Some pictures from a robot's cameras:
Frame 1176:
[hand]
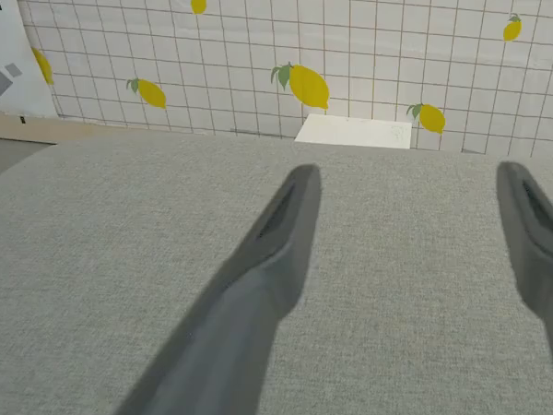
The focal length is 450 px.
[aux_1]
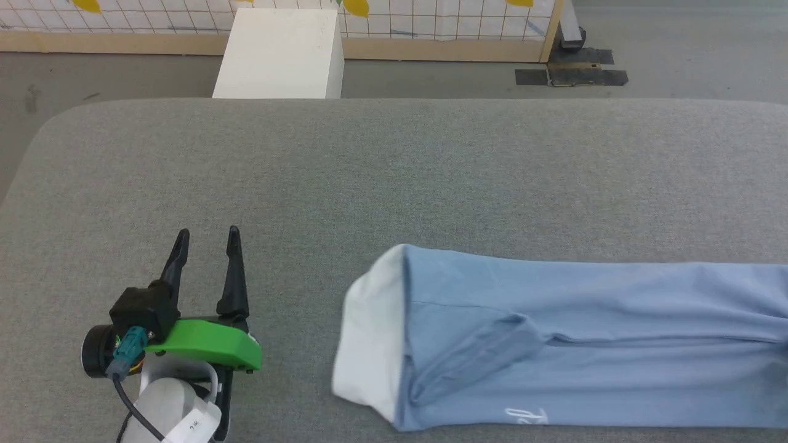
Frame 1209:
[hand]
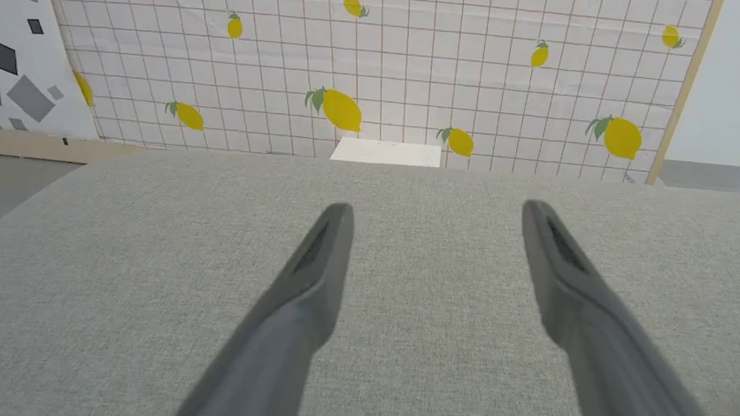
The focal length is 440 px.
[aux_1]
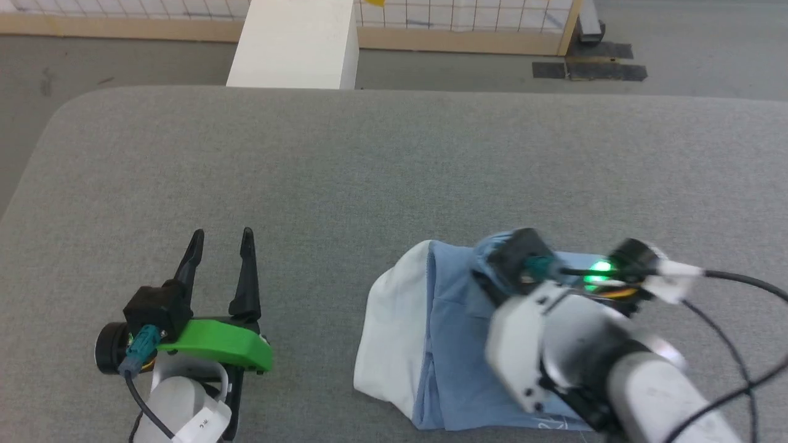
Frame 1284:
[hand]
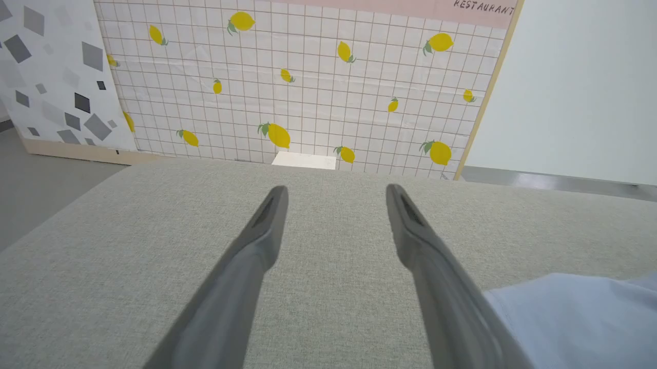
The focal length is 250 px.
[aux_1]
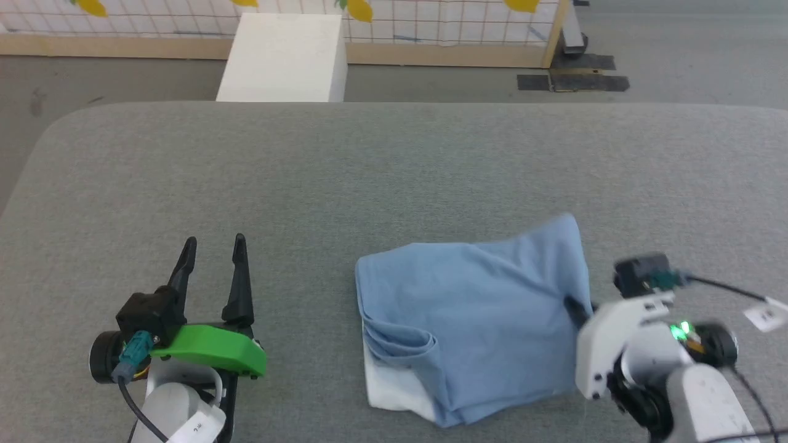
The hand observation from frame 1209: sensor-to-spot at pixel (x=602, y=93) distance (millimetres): 792
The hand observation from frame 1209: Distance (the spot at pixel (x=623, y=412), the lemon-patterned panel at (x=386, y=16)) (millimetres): 826
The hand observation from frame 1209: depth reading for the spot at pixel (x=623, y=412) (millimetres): 59
